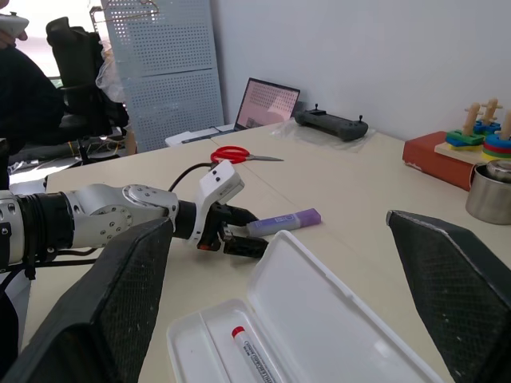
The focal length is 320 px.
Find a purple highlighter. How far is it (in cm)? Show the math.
Pixel: (309, 217)
Endpoints: (248, 231), (319, 215)
Size in pixels = √((319 − 248)² + (231 − 215)²) = 73 px
Physical size ≈ 11.4 cm
Distance = focal length × physical size / size in pixels = 320 × 11.4 / 73 = 50.0 cm
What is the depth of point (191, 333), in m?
0.320
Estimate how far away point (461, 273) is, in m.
0.068
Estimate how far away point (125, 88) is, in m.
1.470
